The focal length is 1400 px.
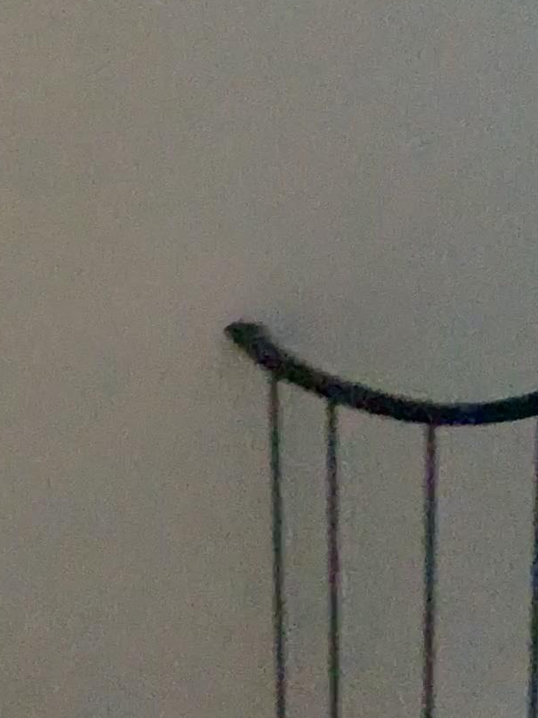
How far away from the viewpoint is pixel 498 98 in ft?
6.59

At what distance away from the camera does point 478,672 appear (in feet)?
7.60

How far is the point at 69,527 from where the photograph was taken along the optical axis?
2.19 m

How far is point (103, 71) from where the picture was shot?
1971mm

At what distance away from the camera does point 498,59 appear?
6.53 ft

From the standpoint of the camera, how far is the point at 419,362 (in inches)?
83.8

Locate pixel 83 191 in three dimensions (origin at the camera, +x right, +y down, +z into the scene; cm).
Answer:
(-27, -24, 202)

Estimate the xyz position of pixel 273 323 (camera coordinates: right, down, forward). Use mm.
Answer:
(8, -54, 2102)

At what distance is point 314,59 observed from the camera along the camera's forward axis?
198 cm

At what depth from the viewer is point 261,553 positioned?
2.22 meters

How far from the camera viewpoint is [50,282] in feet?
6.77

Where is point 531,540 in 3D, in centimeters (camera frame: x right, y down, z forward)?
(41, 28, 223)
